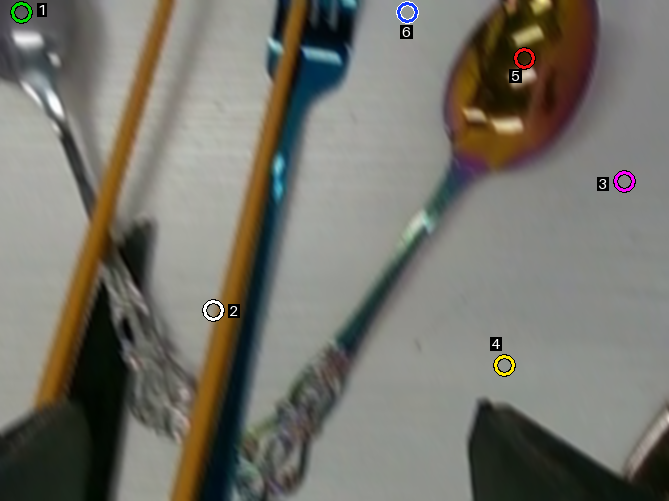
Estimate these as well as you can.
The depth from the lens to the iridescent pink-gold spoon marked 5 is 23.2 cm.
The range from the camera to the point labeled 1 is 26.8 cm.
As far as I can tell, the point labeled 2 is 26.3 cm from the camera.
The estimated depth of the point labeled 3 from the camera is 24.6 cm.
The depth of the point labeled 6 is 26.0 cm.
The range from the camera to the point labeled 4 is 24.7 cm.
